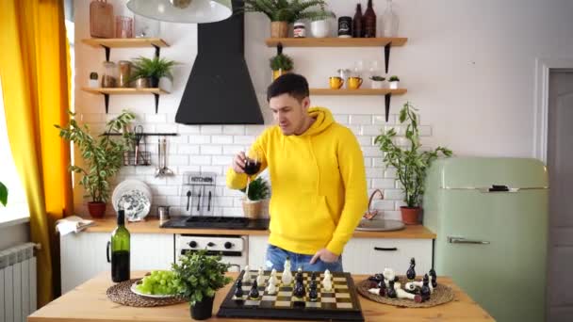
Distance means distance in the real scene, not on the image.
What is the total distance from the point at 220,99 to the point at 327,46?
955 millimetres

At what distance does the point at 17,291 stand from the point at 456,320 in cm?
274

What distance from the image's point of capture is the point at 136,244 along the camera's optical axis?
10.8 feet

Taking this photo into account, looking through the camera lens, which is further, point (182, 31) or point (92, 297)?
point (182, 31)

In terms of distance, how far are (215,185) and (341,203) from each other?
6.04ft

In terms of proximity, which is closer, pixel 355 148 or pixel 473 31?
pixel 355 148

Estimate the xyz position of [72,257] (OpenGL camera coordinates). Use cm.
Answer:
(-152, -69, -332)

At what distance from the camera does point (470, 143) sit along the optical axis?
146 inches

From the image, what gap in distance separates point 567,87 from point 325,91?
193cm

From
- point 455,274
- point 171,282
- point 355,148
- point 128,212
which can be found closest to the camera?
point 171,282

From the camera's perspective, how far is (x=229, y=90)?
3.56 meters

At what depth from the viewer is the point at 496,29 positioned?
3.66 metres

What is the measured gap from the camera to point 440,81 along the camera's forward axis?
3.69m

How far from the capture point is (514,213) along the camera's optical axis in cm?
303

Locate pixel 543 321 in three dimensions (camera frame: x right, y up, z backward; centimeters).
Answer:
(172, -108, -314)

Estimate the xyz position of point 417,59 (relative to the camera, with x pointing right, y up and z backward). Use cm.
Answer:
(103, 80, -369)

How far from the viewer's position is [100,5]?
364 centimetres

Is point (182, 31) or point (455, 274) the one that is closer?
point (455, 274)

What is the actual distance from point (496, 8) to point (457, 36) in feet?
1.18

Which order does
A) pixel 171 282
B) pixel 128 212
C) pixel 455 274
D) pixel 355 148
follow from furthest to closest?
pixel 128 212 > pixel 455 274 > pixel 355 148 > pixel 171 282

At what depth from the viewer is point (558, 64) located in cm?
361

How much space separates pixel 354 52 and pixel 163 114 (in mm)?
1624

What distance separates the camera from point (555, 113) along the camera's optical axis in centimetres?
370
